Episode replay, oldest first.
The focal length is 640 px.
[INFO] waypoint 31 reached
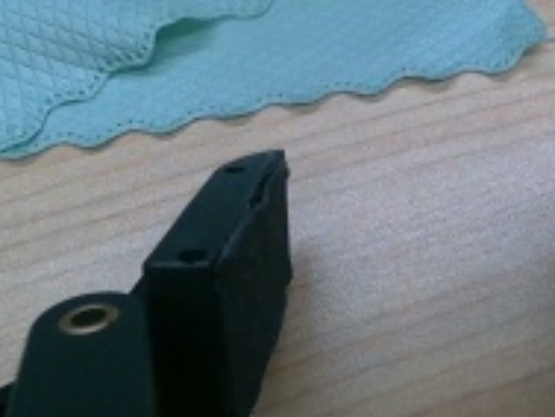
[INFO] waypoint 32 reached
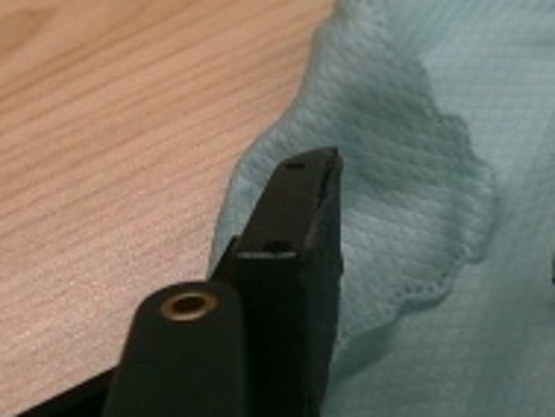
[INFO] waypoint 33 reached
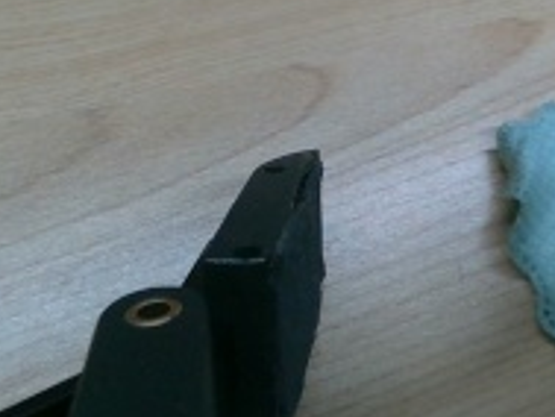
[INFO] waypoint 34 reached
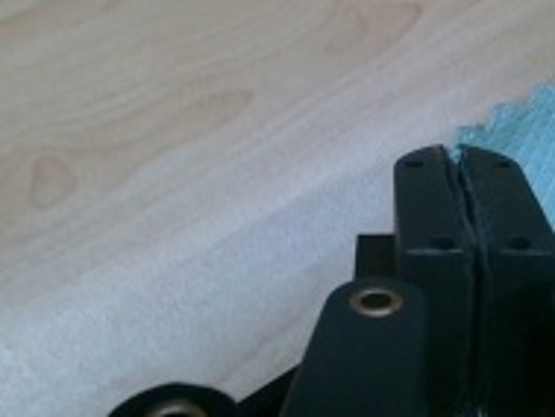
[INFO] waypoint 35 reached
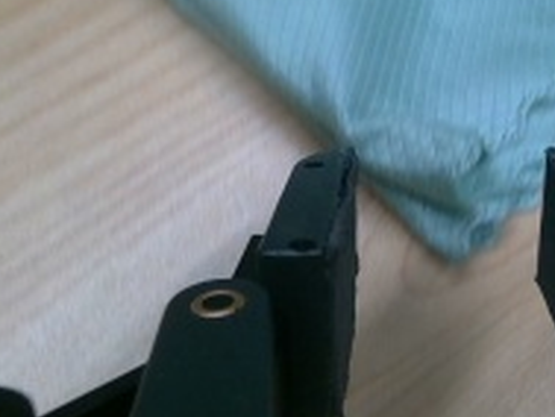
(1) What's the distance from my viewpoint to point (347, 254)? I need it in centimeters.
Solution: 8.9 centimetres.
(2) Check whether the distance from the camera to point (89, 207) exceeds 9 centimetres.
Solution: Yep.
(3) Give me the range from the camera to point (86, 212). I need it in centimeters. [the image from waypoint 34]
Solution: 17.5 centimetres.
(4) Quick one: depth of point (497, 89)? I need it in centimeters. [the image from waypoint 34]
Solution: 19.4 centimetres.
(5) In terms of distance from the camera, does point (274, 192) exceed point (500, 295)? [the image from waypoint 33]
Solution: Nope.
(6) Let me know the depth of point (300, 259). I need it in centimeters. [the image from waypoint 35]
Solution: 7.5 centimetres.
